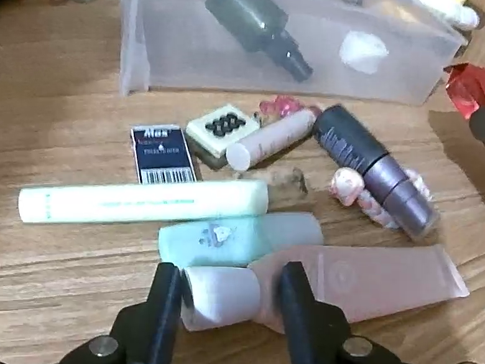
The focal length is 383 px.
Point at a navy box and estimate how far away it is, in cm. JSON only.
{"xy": [164, 152], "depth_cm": 19.1}
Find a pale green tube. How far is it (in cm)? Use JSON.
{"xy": [145, 202], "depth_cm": 15.4}
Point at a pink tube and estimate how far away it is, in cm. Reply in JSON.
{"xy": [332, 283], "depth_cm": 13.9}
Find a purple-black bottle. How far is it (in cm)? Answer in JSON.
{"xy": [375, 168], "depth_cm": 19.4}
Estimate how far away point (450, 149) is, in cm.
27.3
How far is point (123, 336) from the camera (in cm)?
8.3
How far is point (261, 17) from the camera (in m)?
0.21
